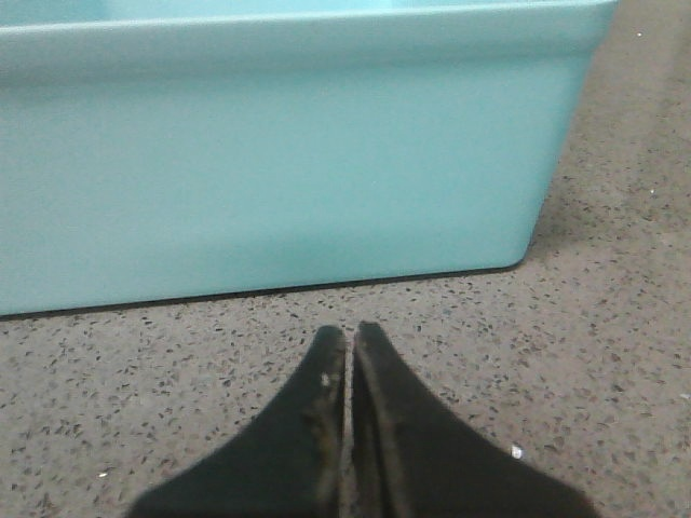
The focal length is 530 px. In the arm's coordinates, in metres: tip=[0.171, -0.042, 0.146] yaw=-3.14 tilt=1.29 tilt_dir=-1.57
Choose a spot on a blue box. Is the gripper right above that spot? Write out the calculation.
Blue box: at (282, 141)
Spot straight below the gripper: (336, 494)
Offset right in the image: about -0.020 m
Offset up in the image: about 0.075 m
Image right, in the arm's axes = (cos(yaw), sin(yaw)) = (cos(-3.14), sin(-3.14)) = (-1.000, -0.002)
Image up, in the arm's axes = (-sin(yaw), cos(yaw)) = (0.002, -1.000)
Move = offset right * image right + offset up * image up = -0.020 * (-1.000, -0.002) + 0.075 * (0.002, -1.000) = (0.020, -0.075) m
New position = tip + move = (0.171, -0.042) + (0.020, -0.075) = (0.191, -0.117) m
Length of the move = sqrt(0.020^2 + (-0.075)^2) = 0.078 m
Lined up (within 0.02 m)? 0.078 >= 0.02, so no
